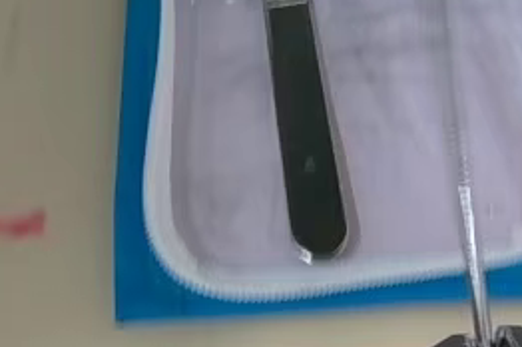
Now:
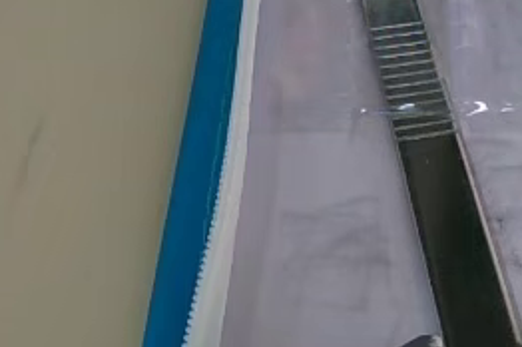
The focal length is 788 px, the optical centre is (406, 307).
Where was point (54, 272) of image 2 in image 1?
[47, 114]
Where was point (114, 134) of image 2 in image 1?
[74, 17]
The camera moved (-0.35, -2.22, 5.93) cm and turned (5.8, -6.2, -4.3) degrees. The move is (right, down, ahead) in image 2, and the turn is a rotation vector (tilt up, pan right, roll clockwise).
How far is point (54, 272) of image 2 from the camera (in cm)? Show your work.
Same point in image 1: (47, 114)
Lens distortion: small
Corrected for the turn = (47, 114) rotated by (-5.8, 6.2, 4.3) degrees = (163, 181)
Parallax in x = 163 - 54 = 109 px
Pixels from centre = 163 - 406 = -243 px
Depth = (focal length · move right - pixels from centre · move ahead) / parallax = (788 · (-0.35) - (-243) · 5.93) / 109 = (-275.8 - (-1440.99)) / 109 = 1165.19 / 109 = 10.7 cm
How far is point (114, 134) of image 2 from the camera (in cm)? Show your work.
Same point in image 1: (74, 17)
Lens distortion: small
Corrected for the turn = (74, 17) rotated by (-5.8, 6.2, 4.3) degrees = (197, 94)
Parallax in x = 197 - 114 = 83 px
Pixels from centre = 197 - 406 = -209 px
Depth = (focal length · move right - pixels from centre · move ahead) / parallax = (788 · (-0.35) - (-209) · 5.93) / 83 = (-275.8 - (-1239.37)) / 83 = 963.57 / 83 = 11.6 cm
